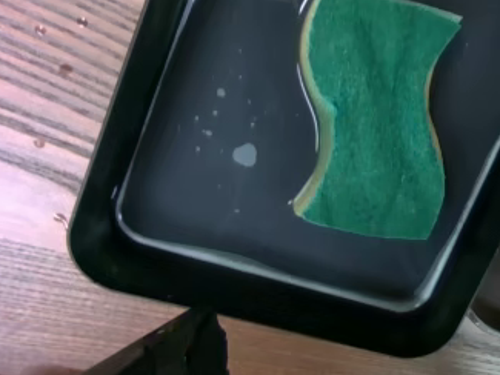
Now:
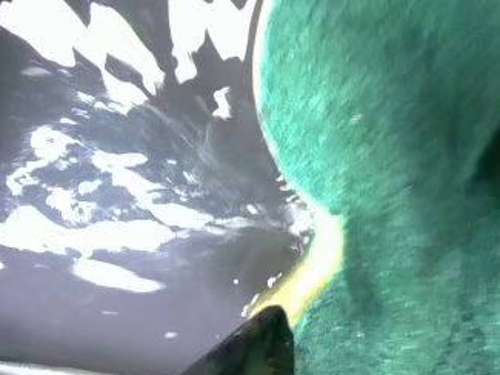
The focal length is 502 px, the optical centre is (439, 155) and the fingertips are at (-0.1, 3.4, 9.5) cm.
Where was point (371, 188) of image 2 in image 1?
[352, 82]
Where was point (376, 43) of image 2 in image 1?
[351, 23]
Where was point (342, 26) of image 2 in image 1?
[339, 18]
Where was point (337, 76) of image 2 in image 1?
[338, 35]
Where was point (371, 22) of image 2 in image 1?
[348, 17]
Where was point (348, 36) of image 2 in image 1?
[341, 21]
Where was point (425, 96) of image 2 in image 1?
[369, 45]
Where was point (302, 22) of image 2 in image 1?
[325, 17]
